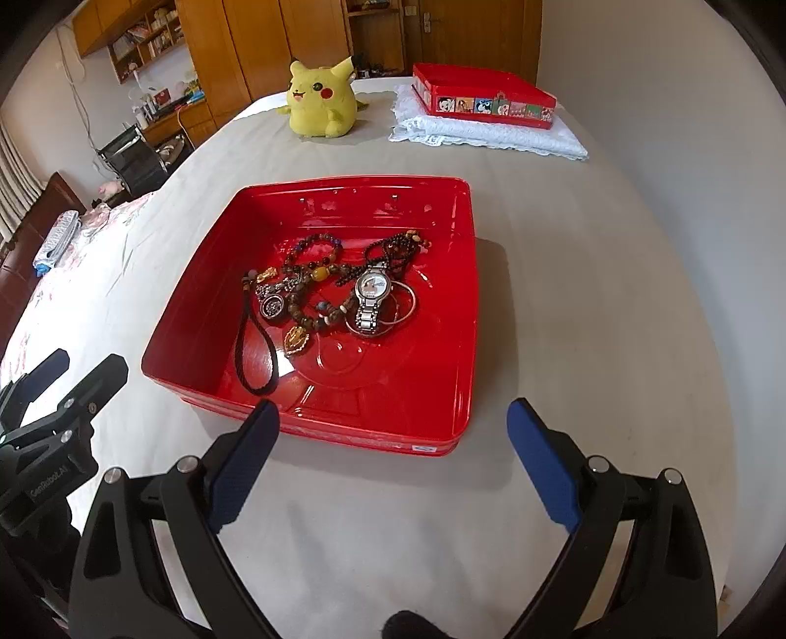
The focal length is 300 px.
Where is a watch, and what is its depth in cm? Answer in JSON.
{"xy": [372, 287], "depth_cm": 25.3}
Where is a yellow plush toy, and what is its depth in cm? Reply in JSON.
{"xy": [320, 107], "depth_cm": 39.8}
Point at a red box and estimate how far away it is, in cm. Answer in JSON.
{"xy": [451, 92], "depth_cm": 39.1}
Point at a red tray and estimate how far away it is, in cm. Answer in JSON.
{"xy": [397, 391], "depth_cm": 22.9}
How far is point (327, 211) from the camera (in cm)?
31.0
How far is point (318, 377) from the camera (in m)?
0.24
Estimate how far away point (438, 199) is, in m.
0.28
